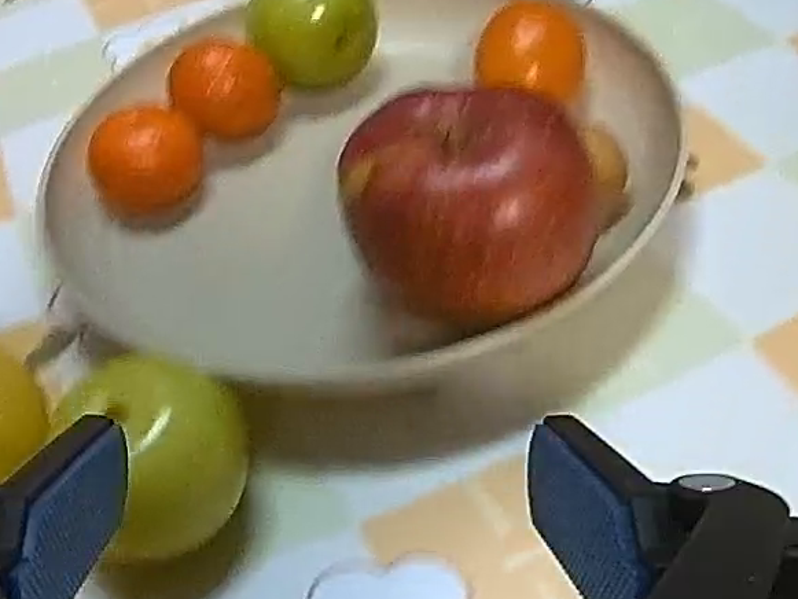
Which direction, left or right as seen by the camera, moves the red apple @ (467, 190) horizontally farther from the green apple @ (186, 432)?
Right
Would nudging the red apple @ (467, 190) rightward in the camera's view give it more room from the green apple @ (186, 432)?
Yes
